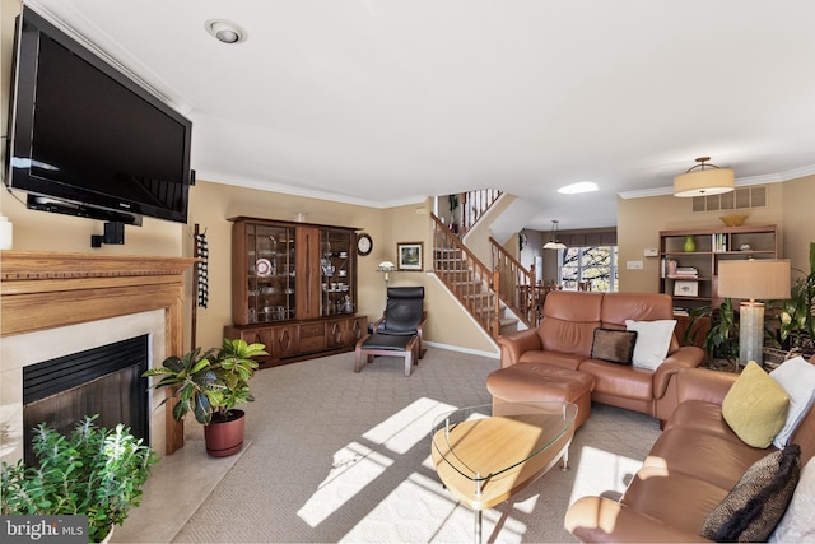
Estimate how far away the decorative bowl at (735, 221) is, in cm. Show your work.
Edge pixels: (719, 217), (749, 215)
Actual size ≈ 37.1 cm
Size in the image = √((749 − 719)² + (217 − 215)²) = 30 px
Focal length ≈ 360 px
Depth = focal length × actual size / size in the image = 360 × 37.1 / 30 = 445.2 cm
